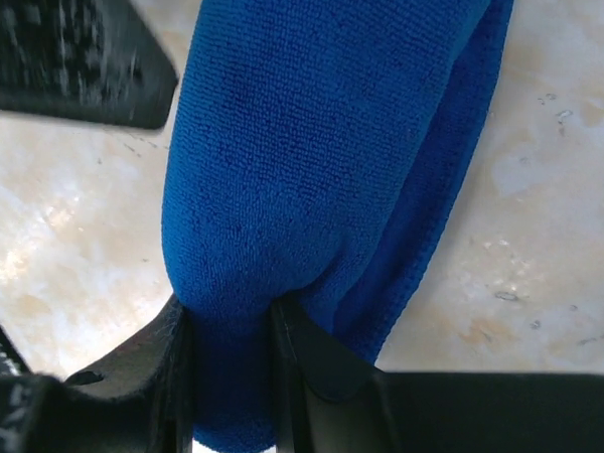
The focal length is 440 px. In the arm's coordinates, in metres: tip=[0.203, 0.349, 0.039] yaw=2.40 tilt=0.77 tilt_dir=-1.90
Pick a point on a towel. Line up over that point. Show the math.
Towel: pixel (338, 84)
Where the gripper would land: (266, 273)
Gap right in the image ~ 0.035 m
Gap up in the image ~ 0.062 m
Image right, in the arm's axes = (cos(yaw), sin(yaw)) = (cos(2.40), sin(2.40)) = (-0.737, 0.675)
Image up, in the arm's axes = (-sin(yaw), cos(yaw)) = (-0.675, -0.737)
Move = gap right * image right + gap up * image up = 0.035 * (-0.737, 0.675) + 0.062 * (-0.675, -0.737) = (-0.068, -0.022) m
New position = tip + move = (0.203, 0.349) + (-0.068, -0.022) = (0.135, 0.327) m
Distance to move = sqrt((-0.068)**2 + (-0.022)**2) = 0.071 m
Already lined up (within 0.02 m)? 0.071 >= 0.02, so no
